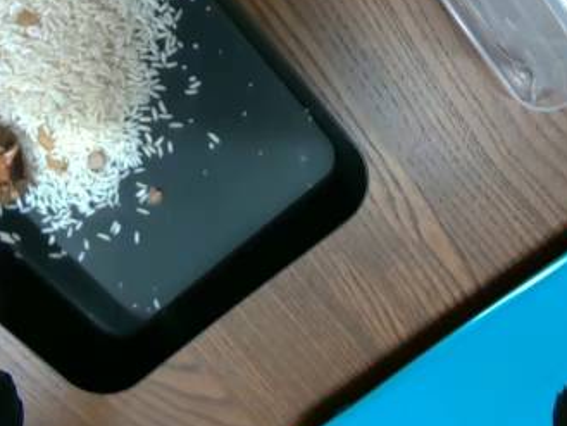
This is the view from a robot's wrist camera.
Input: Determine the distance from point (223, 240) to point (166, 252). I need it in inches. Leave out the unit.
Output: 1.2
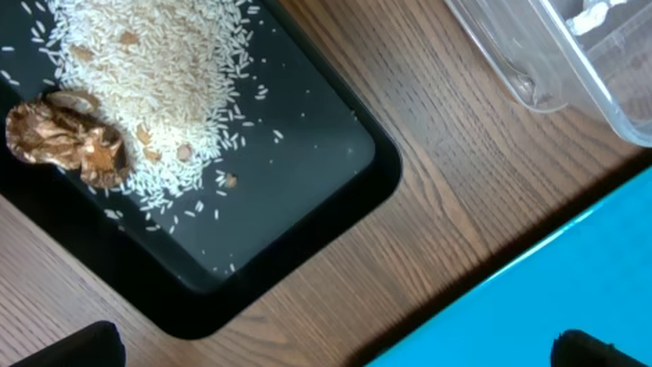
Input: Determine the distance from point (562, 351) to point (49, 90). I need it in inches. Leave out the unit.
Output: 11.6
